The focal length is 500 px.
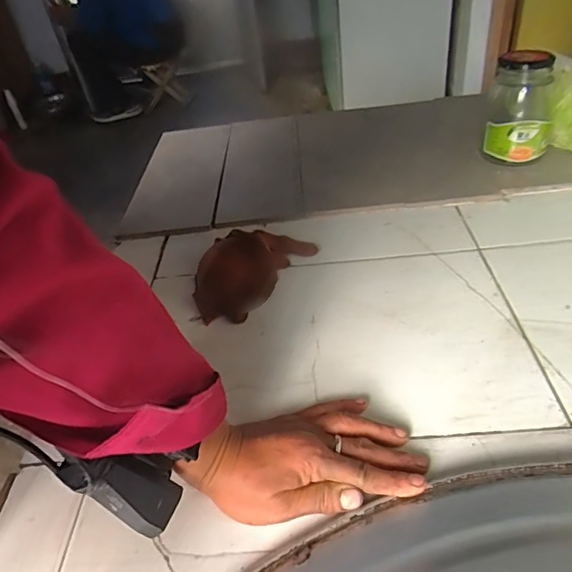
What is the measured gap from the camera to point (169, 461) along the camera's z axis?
0.345 meters

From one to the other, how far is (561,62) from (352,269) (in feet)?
1.565

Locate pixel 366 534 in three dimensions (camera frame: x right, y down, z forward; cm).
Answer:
(5.5, 17.0, 34.1)

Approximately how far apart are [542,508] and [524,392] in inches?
4.54

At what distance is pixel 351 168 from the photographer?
0.816 meters

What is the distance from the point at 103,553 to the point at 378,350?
0.288 metres

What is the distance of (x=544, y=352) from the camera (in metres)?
0.462

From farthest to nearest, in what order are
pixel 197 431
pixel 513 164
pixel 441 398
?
pixel 513 164 → pixel 441 398 → pixel 197 431

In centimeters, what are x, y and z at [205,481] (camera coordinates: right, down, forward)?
(-5.7, 14.0, 35.6)

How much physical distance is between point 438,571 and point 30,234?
12.08 inches

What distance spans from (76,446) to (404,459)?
9.22 inches

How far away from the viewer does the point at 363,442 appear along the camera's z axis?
1.257ft

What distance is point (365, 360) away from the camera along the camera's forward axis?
478 mm

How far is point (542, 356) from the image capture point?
0.459 m

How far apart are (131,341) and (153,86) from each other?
2652mm

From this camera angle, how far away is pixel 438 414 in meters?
0.421

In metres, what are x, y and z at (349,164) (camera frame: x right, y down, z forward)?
(0.106, -0.202, 0.826)

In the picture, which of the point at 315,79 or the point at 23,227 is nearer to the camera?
the point at 23,227

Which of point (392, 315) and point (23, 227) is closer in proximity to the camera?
point (23, 227)

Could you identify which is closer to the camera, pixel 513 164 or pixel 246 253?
pixel 246 253

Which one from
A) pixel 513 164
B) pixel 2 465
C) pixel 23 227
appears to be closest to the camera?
pixel 23 227

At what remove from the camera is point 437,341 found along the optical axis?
0.486m

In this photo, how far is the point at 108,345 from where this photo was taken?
288 mm
